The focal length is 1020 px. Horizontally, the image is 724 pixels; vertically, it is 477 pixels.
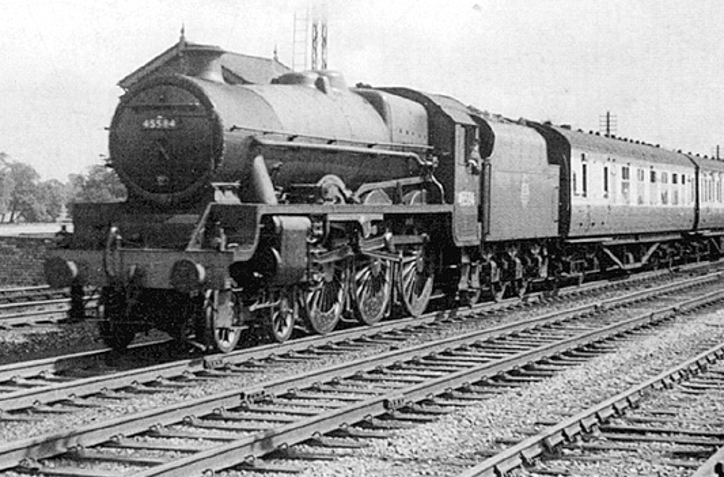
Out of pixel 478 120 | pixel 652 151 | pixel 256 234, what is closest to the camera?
pixel 256 234

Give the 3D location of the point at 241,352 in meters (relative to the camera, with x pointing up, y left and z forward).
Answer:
(-1.12, 1.19, 10.07)

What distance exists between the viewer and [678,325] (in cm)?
1380

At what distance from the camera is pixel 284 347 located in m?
10.5

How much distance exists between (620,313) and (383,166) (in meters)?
4.54

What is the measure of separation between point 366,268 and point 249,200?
7.49 feet

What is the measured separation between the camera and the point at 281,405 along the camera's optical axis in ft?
26.0

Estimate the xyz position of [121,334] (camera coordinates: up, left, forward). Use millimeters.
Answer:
(-1010, 2518, 10724)

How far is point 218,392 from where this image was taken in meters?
8.31

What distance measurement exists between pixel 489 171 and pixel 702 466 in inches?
384

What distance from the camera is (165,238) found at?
33.9ft

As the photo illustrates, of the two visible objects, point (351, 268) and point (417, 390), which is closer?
point (417, 390)

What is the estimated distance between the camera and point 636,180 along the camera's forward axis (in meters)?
22.9

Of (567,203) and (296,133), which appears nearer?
(296,133)

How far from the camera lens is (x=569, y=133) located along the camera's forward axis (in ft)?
64.3

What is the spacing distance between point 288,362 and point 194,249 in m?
1.45

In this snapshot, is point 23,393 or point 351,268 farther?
point 351,268

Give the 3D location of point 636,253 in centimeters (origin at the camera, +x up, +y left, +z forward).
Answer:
(-35, -646, 2413)

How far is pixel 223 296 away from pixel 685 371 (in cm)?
449

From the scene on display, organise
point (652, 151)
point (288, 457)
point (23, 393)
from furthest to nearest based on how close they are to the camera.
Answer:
point (652, 151) → point (23, 393) → point (288, 457)

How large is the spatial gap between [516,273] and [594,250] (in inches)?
179

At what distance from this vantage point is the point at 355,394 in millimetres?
8398

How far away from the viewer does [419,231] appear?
14.0 metres
